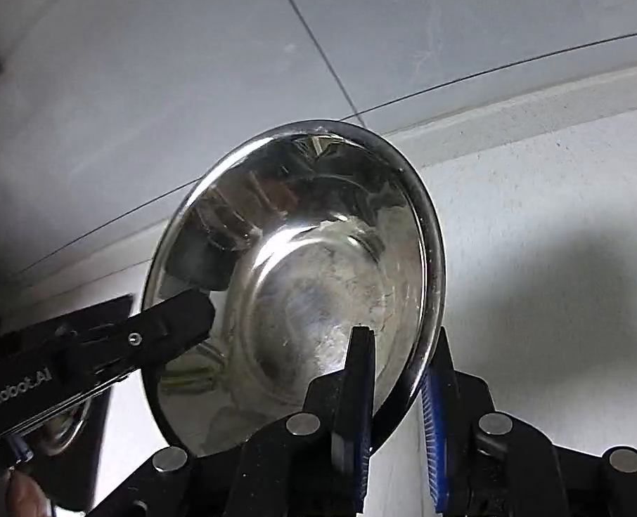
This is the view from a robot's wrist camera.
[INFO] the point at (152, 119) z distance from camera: 46.1 cm
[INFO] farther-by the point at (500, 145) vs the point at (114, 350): 28.5 cm
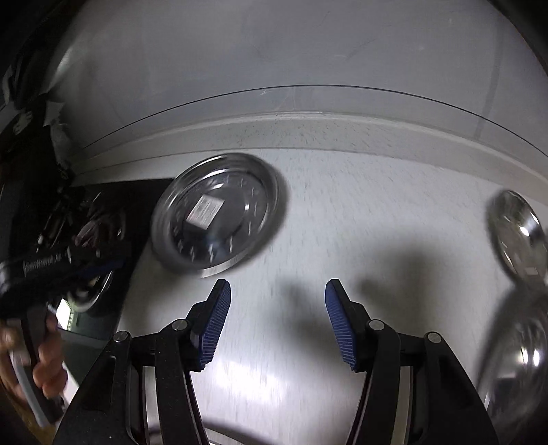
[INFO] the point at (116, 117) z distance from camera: 30.5 cm
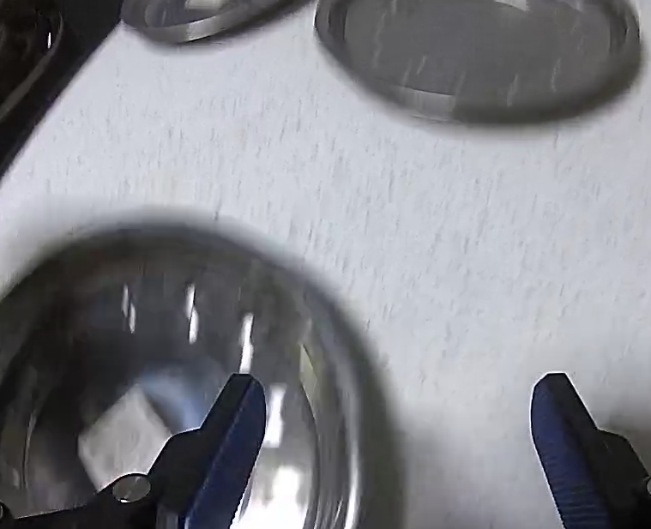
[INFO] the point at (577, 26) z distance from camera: 26.7 cm
